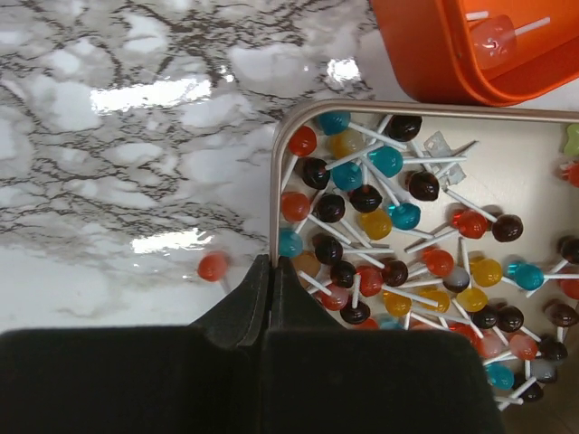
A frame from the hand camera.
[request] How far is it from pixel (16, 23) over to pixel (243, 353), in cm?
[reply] 17 centimeters.
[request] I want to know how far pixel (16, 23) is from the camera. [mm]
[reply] 144 millimeters.
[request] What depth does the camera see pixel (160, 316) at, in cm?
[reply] 20 centimeters.
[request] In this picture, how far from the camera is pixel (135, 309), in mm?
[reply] 192 millimeters.
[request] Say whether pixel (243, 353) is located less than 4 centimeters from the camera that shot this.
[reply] No.
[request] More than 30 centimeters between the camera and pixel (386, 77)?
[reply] No.
